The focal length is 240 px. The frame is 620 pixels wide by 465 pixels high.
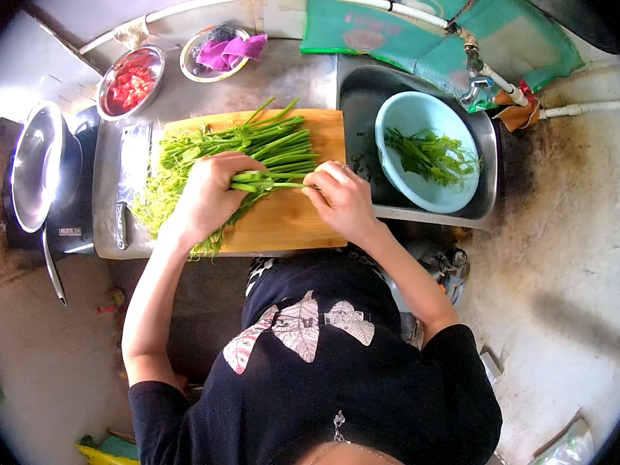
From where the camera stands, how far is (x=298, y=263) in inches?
18.37

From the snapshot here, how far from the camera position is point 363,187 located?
311 mm

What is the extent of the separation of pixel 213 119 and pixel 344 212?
1.106ft

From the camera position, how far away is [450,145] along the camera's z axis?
60.1 centimetres

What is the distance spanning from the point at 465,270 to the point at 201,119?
1014mm

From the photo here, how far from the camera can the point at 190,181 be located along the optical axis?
0.737 ft

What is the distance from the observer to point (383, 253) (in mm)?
336

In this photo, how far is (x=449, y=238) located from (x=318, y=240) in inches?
21.23

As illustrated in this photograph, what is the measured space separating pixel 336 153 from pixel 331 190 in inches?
6.82

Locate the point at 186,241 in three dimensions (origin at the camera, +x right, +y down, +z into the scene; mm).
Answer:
(-127, 9, 220)

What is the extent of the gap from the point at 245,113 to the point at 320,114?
15.2 cm

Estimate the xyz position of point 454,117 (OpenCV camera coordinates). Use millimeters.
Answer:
(425, -339, 542)

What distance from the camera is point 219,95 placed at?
0.427m

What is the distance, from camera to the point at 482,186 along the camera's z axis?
1.904 ft

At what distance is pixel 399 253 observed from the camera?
338 millimetres

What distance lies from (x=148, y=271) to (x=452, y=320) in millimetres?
442

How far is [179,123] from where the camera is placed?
40.8 cm

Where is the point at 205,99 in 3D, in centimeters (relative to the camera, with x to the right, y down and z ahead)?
(-22.7, -29.4, 42.5)
